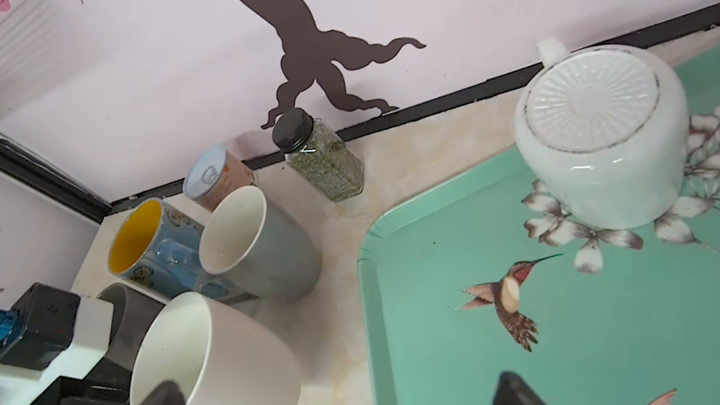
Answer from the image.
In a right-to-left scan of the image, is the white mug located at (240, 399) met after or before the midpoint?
After
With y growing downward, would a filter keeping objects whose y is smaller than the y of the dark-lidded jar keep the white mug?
No
